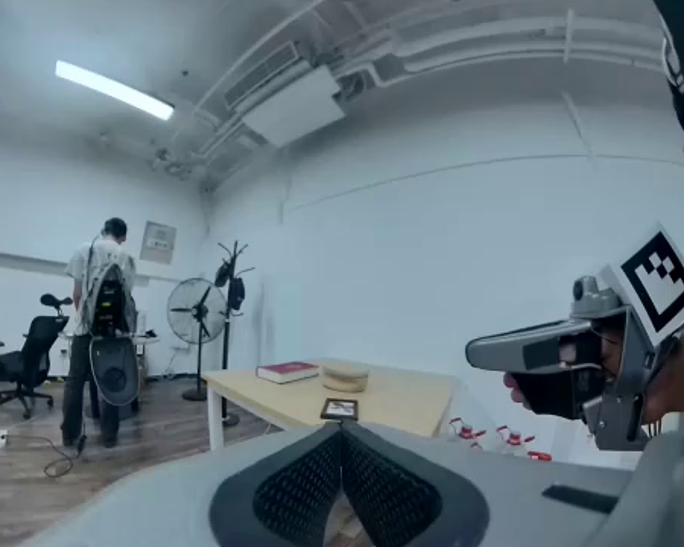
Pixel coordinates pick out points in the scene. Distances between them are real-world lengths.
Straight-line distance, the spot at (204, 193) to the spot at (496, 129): 3.8 meters.
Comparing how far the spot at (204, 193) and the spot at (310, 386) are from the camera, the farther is the spot at (204, 193).
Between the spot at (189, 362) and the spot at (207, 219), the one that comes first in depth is the spot at (189, 362).
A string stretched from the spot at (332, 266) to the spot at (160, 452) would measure 1.9 meters.
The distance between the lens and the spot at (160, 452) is 1.0 meters.
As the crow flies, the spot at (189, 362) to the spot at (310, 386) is 3.1 meters.
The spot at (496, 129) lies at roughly 1.4 meters from the camera.
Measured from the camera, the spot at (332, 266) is 1.9 meters away.
